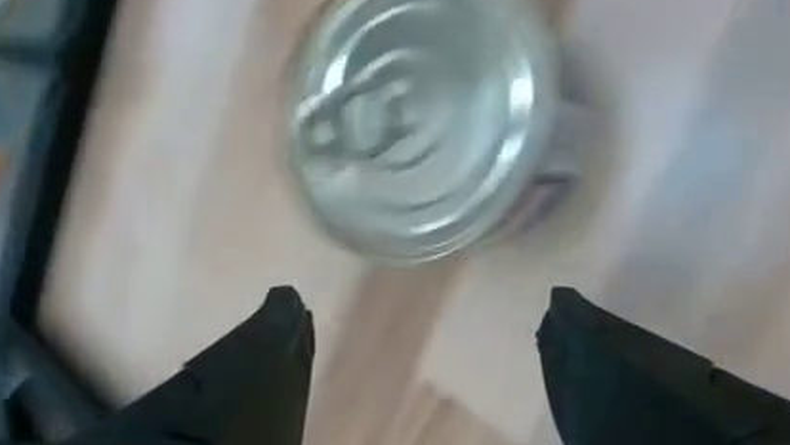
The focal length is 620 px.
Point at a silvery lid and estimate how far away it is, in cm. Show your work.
Location: (422, 73)
Endpoints: (291, 106), (556, 106)
Size in pixels = 556 − 291 = 265 px
Actual size ≈ 7.6 cm
Depth = focal length × actual size ÷ size in pixels = 620 × 7.6 ÷ 265 = 17.8 cm
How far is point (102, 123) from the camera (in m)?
0.32
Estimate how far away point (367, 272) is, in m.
0.22
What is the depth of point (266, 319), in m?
0.09
